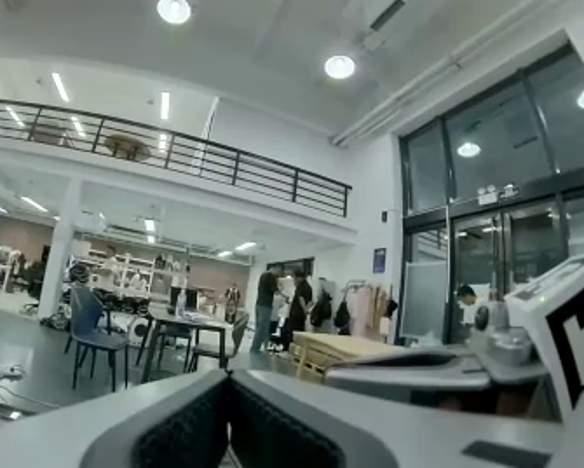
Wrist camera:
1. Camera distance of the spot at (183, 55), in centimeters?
About 426.4 centimeters.
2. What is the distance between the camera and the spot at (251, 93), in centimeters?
About 501.7 centimeters.
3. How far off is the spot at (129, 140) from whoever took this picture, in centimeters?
About 403.1 centimeters.
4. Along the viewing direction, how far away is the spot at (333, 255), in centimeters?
About 597.9 centimeters.
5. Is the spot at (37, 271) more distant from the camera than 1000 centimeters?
No.
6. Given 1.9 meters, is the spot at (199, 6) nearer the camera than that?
No.
